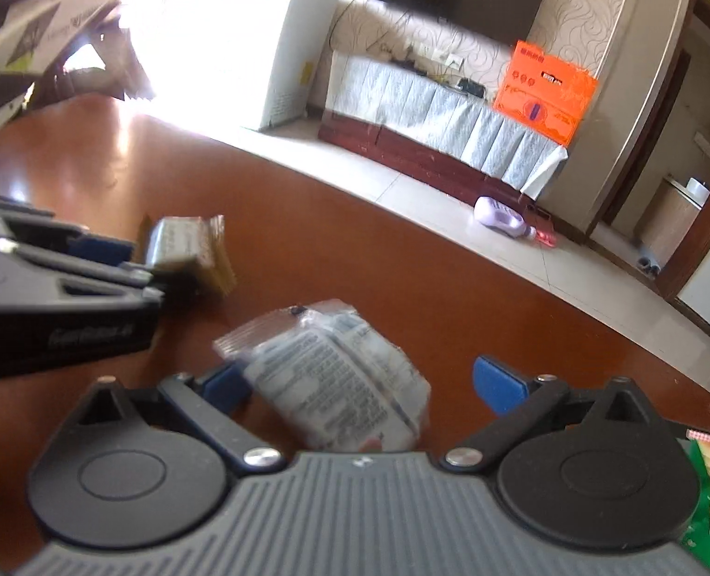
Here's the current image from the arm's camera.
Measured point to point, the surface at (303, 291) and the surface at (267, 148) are 1.46 m apart.
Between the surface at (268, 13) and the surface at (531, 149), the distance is 1.39 m.
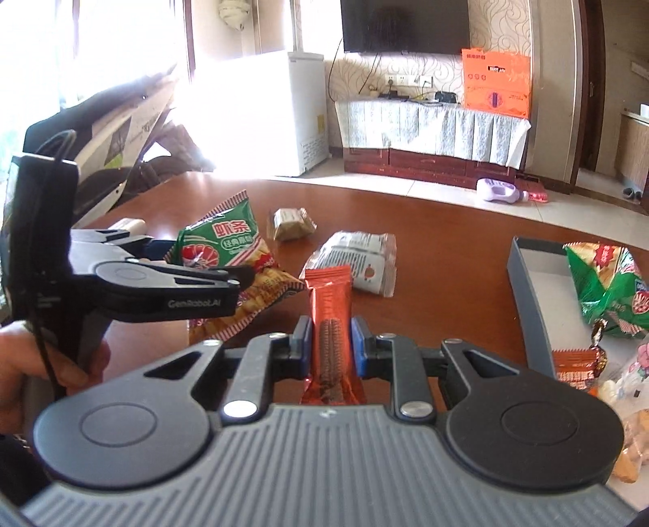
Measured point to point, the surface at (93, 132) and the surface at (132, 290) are 1.07 m apart.
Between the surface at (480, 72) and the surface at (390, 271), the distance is 1.64 m.
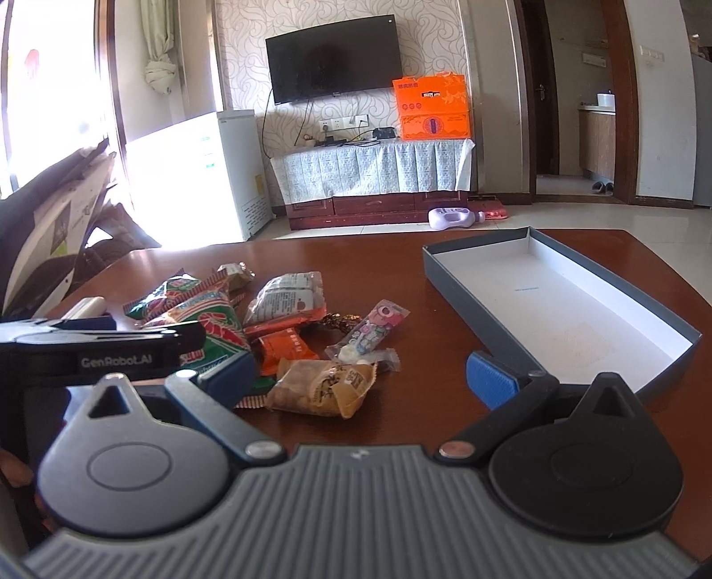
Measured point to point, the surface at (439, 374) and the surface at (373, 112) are 2.18 m apart.
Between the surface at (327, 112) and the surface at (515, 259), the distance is 2.10 m.
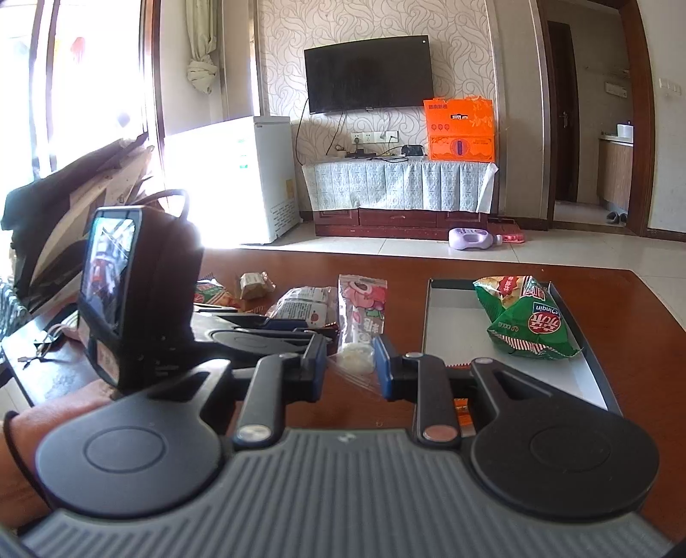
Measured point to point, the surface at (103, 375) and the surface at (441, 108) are 1.89 m apart.
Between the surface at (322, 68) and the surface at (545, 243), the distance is 1.97 m.
